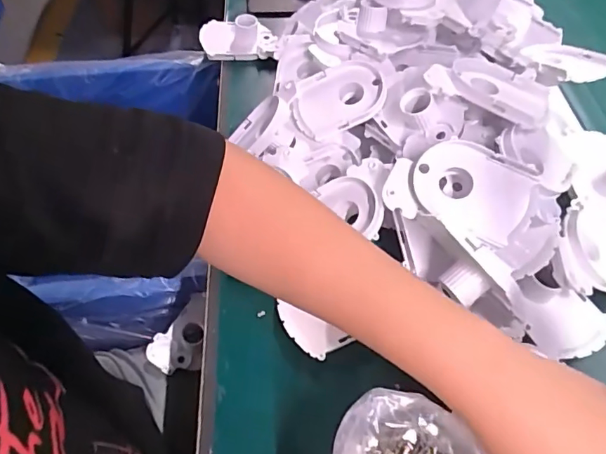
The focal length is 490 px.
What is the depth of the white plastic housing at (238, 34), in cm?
59.8
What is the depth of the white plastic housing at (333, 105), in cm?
46.3
